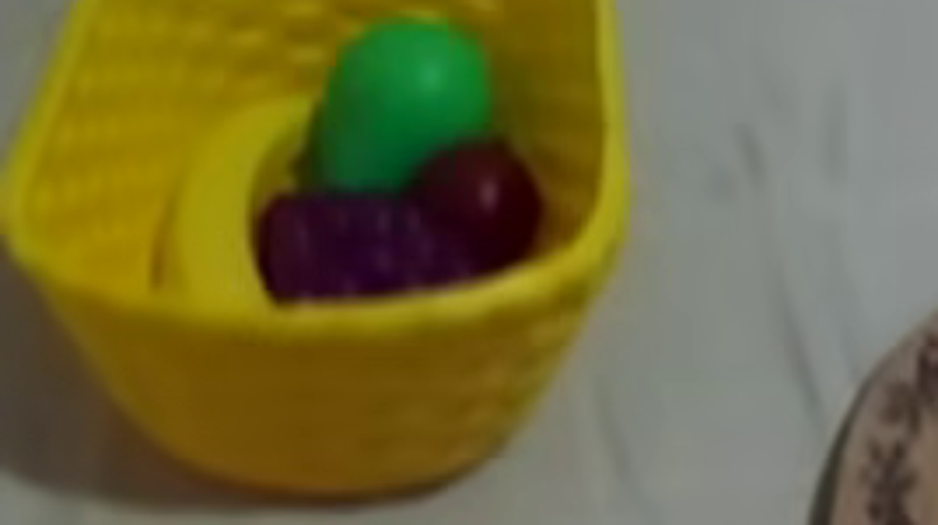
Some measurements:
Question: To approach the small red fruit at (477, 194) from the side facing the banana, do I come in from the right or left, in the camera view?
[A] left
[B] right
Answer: [A]

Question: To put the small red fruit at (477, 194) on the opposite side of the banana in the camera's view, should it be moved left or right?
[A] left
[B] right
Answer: [A]

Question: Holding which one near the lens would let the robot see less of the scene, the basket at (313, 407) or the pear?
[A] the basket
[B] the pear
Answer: [A]

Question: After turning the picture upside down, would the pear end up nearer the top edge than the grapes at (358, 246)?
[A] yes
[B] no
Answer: [B]

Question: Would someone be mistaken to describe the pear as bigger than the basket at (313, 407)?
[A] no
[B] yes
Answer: [B]

